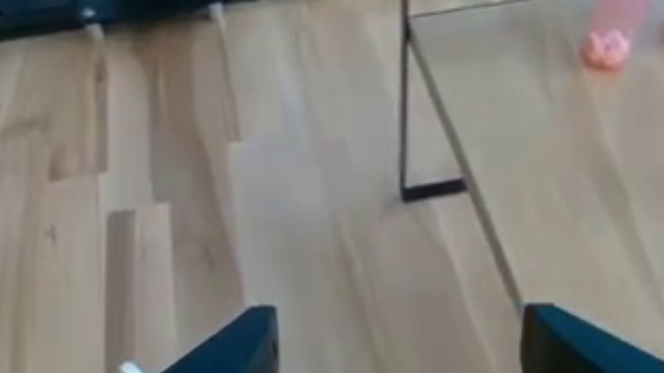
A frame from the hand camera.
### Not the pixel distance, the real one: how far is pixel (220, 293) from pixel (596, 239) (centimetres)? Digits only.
24.5

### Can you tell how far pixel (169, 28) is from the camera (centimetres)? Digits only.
61.2

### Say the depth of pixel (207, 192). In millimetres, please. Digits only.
489

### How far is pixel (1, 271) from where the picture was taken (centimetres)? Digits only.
45.6

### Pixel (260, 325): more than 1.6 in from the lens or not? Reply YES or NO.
YES

